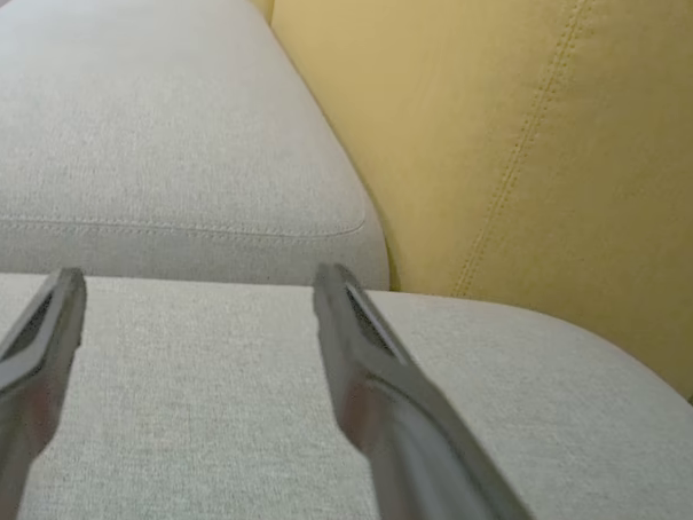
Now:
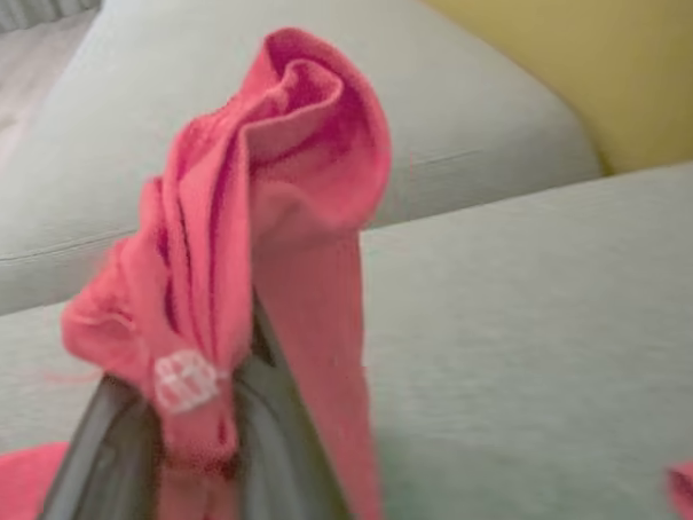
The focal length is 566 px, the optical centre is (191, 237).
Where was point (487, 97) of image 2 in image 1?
[313, 191]
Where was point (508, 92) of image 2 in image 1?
[332, 192]
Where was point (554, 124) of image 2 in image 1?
[361, 231]
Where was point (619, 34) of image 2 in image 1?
[428, 172]
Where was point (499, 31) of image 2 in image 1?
[354, 136]
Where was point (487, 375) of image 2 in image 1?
[172, 437]
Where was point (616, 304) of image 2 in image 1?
[305, 401]
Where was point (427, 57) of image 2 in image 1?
[283, 140]
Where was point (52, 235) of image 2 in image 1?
out of view
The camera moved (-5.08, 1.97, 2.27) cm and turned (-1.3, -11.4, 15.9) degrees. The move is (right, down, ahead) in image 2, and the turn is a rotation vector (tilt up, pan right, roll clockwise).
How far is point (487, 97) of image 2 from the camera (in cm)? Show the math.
Same point in image 1: (313, 191)
Lens distortion: small
Corrected for the turn = (313, 191) rotated by (1.3, 11.4, -15.9) degrees = (416, 125)
Parallax in x = 416 − 487 = -71 px
Pixels from centre = 416 − 191 = 225 px
Depth = (focal length × move right − pixels from centre × move ahead) / parallax = (566 × (-5.08) − 225 × 2.27) / (-71) = (-2875.28 − 510.75) / (-71) = -3386.03 / (-71) = 47.7 cm
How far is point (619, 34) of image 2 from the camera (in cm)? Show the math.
Same point in image 1: (428, 172)
Lens distortion: too large to triangulate
Depth by eye ≈ 42.1 cm
